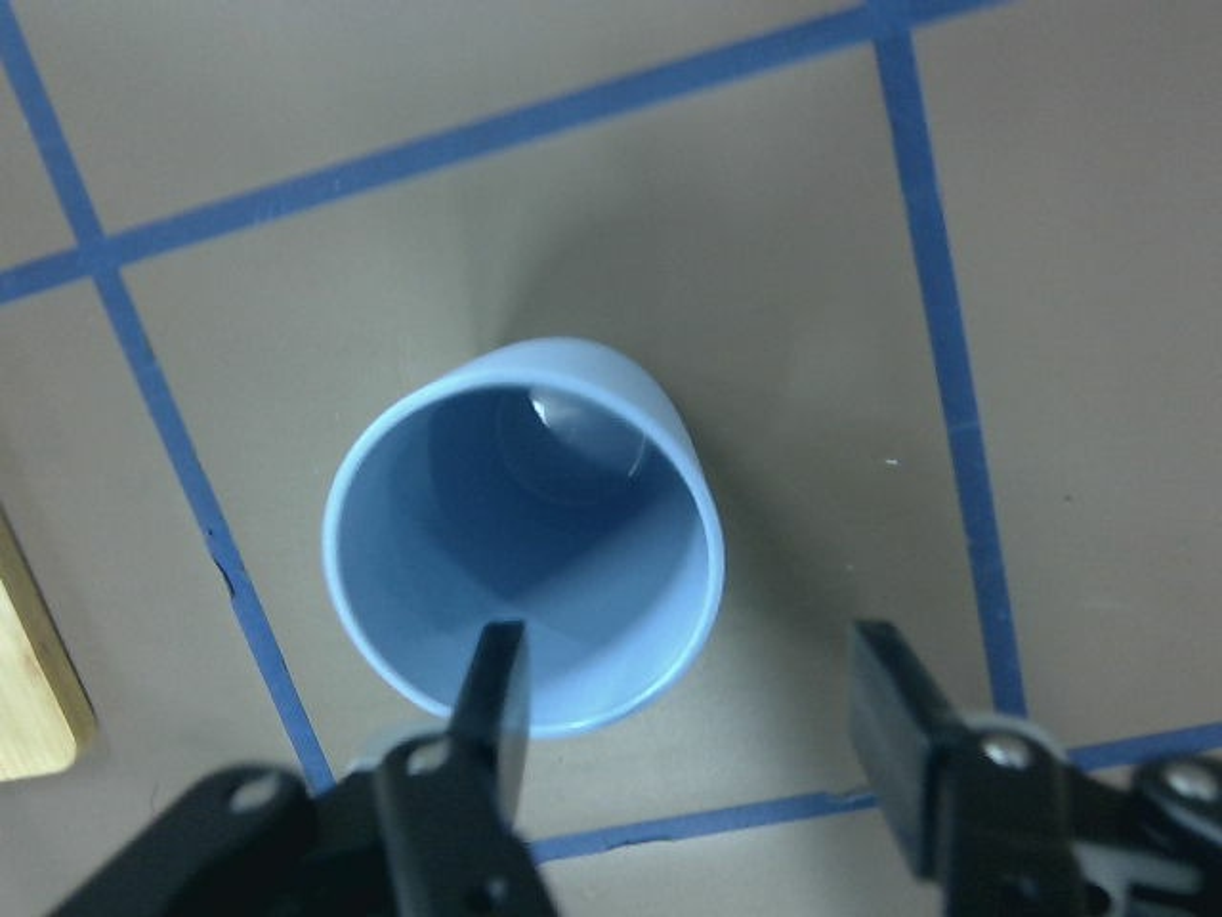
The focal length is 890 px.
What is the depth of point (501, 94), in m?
0.248
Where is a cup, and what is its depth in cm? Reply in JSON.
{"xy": [531, 488], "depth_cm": 27.9}
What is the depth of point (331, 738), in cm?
31.5
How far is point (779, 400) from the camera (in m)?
0.266
